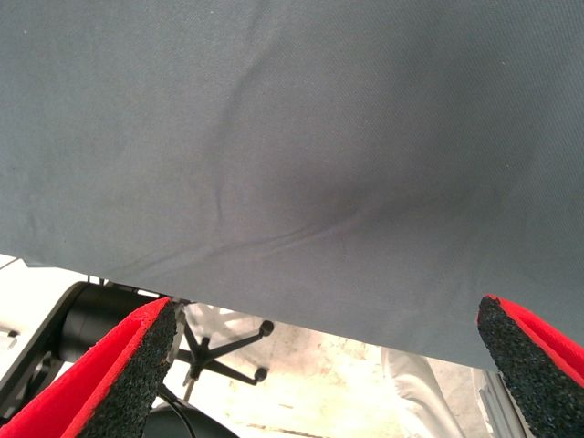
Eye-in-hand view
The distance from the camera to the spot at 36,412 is 2.4 in.
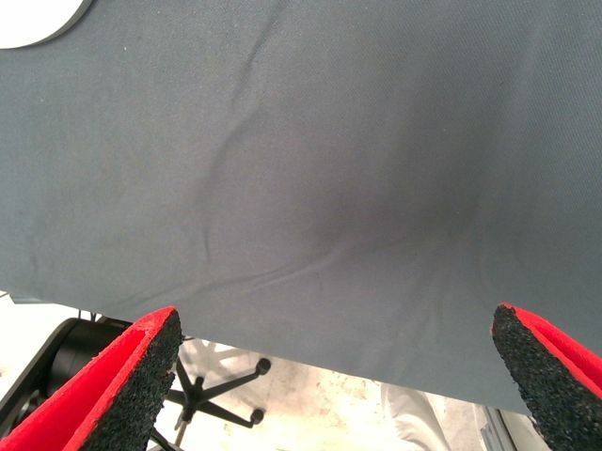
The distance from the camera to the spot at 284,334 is 10.7 in.
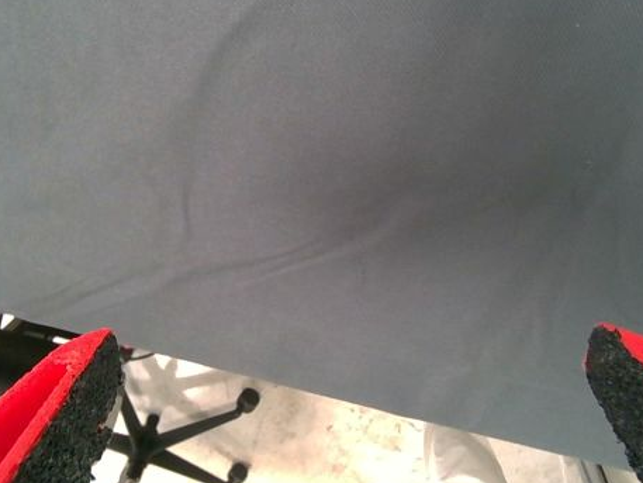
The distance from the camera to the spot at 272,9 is 6.9 in.
